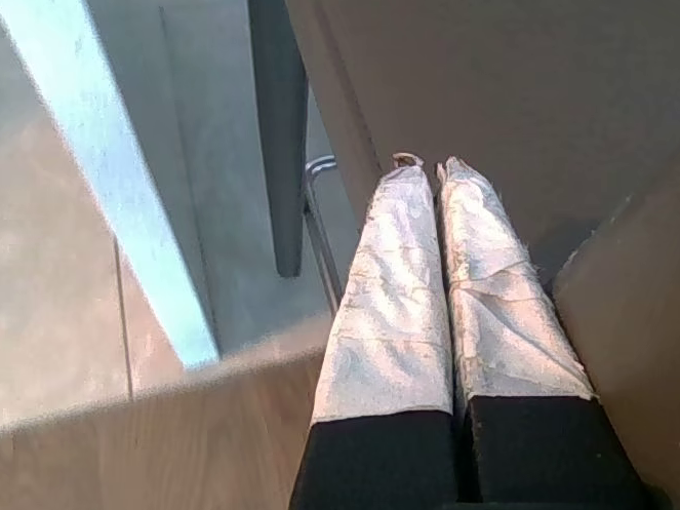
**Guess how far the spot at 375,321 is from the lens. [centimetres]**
9.6

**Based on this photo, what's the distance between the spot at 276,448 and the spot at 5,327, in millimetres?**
334

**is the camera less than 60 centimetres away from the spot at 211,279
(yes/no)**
no

